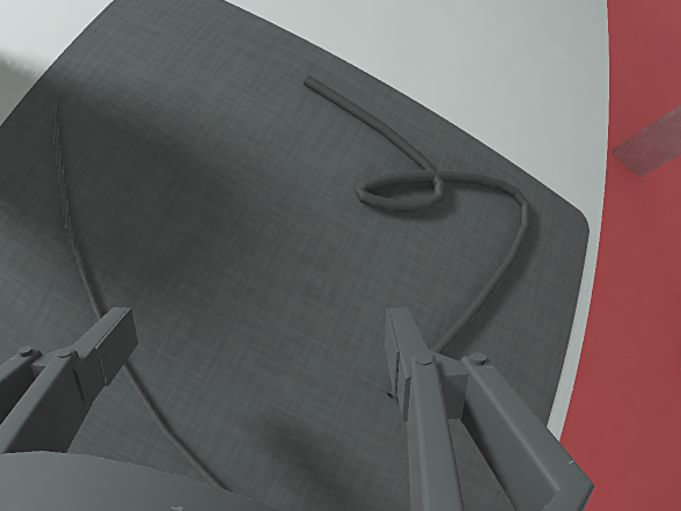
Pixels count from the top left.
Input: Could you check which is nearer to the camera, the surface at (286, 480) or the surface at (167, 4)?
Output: the surface at (286, 480)
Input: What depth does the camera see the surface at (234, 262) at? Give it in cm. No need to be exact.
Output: 22 cm
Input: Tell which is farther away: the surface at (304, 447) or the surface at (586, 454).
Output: the surface at (586, 454)
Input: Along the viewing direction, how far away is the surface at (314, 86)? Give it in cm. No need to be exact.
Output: 26 cm
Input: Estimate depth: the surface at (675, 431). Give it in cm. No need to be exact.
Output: 138 cm
